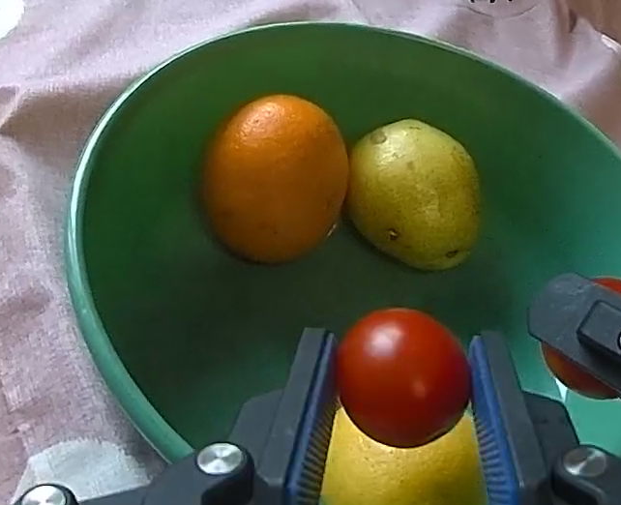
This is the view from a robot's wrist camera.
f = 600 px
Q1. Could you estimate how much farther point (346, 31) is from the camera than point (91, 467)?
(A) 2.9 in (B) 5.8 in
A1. A

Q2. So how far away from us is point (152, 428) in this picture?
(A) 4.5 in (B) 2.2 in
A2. A

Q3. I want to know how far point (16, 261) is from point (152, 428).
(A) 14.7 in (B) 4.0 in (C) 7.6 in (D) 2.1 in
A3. B

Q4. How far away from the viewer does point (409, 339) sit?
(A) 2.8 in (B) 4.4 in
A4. B

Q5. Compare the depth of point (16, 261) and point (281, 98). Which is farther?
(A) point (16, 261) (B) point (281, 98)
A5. B

